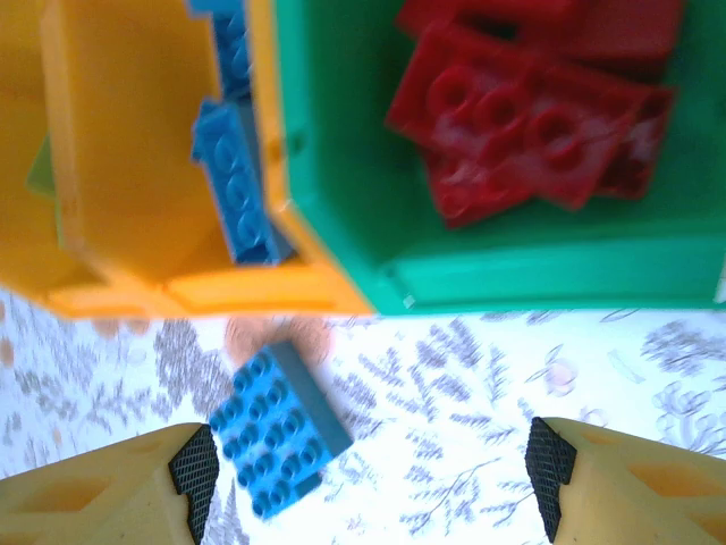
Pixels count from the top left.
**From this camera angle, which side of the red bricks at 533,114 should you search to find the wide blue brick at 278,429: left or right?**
left

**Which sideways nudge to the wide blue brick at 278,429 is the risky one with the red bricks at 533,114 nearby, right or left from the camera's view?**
right

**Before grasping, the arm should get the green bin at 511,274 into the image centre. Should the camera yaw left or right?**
right

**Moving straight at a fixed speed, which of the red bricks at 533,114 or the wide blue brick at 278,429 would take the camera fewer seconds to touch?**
the red bricks

